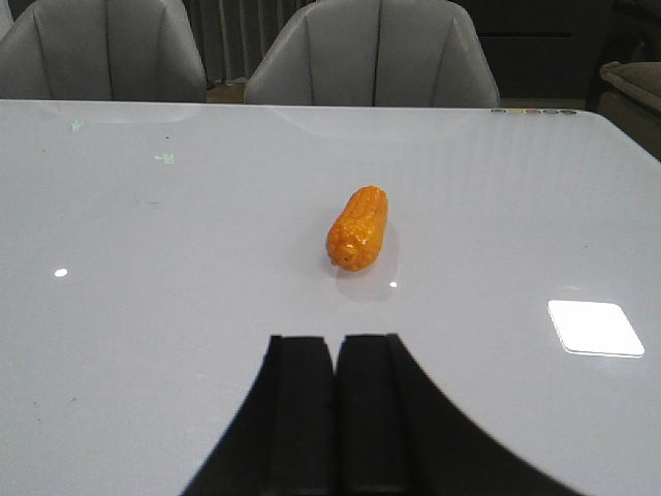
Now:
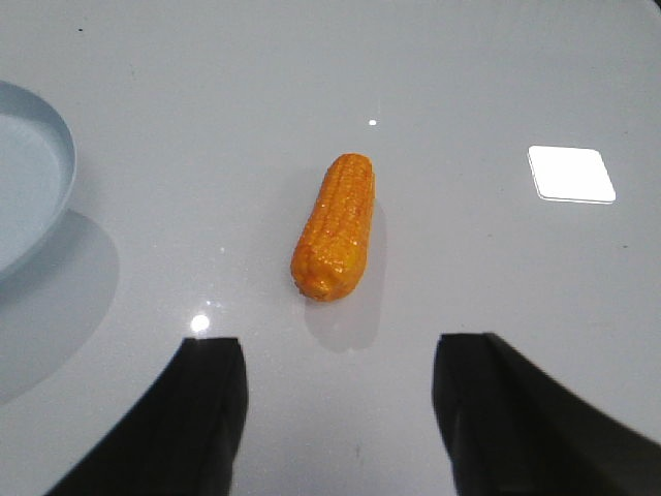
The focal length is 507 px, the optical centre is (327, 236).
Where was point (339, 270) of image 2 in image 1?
[362, 240]
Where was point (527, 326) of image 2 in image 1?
[512, 289]
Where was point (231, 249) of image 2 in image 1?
[278, 248]
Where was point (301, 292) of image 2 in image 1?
[333, 263]
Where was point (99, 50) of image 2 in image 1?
[178, 146]
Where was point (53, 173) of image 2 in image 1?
[144, 208]
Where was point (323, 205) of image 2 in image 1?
[349, 207]
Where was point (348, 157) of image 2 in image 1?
[367, 187]
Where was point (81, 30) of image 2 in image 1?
[167, 137]
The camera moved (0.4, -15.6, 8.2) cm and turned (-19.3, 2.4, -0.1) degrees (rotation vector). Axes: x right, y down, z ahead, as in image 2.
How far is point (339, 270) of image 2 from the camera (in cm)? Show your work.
Match in image 1: (362, 240)
Lens distortion: small
Without the rotation = (362, 240) rotated by (19.3, -2.4, 0.1) degrees = (342, 63)
Disparity in y = 63 − 270 = -207 px
Pixels from centre = 63 − 236 = -173 px
Depth = (focal length × move down − pixels from centre × move ahead) / disparity = (507 × (-15.6) − (-173) × 8.2) / (-207) = (-7909.2 − (-1418.6)) / (-207) = -6490.6 / (-207) = 31.4 cm
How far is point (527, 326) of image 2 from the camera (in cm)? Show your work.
Match in image 1: (512, 289)
Lens distortion: small
Without the rotation = (512, 289) rotated by (19.3, -2.4, 0.1) degrees = (492, 117)
Disparity in y = 117 − 326 = -209 px
Pixels from centre = 117 − 236 = -119 px
Depth = (focal length × move down − pixels from centre × move ahead) / disparity = (507 × (-15.6) − (-119) × 8.2) / (-209) = (-7909.2 − (-975.8)) / (-209) = -6933.4 / (-209) = 33.2 cm
